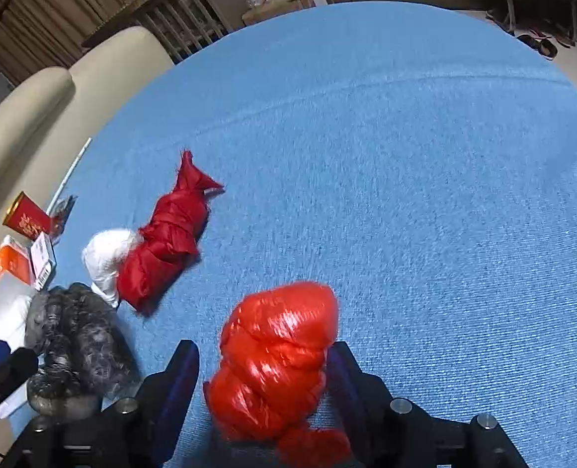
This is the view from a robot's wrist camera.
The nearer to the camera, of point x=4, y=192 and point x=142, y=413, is point x=142, y=413.
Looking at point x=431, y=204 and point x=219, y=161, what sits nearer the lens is point x=431, y=204.
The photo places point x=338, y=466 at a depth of 10.3 cm.
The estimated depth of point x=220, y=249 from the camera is 20.1 cm.
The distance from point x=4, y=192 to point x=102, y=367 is 56.0 cm.
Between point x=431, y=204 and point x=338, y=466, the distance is 14.3 cm.
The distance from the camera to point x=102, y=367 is 15.2 cm.
